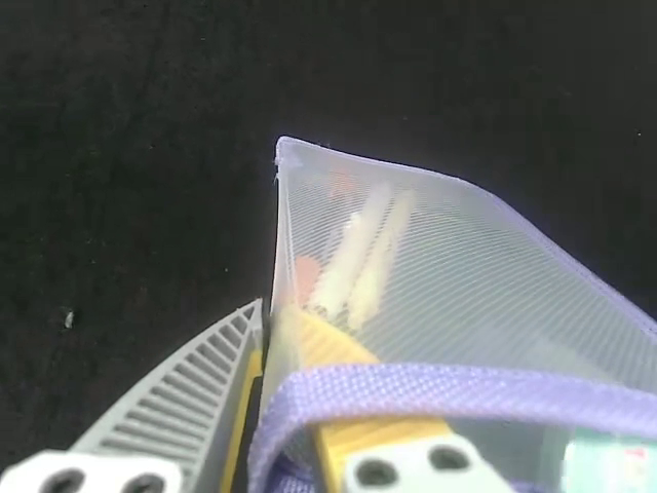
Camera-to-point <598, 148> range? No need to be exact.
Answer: 12 in, roughly.
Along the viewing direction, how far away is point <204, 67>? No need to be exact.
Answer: That's 10 in.
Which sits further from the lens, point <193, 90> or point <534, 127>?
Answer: Point <534, 127> sits farther back.
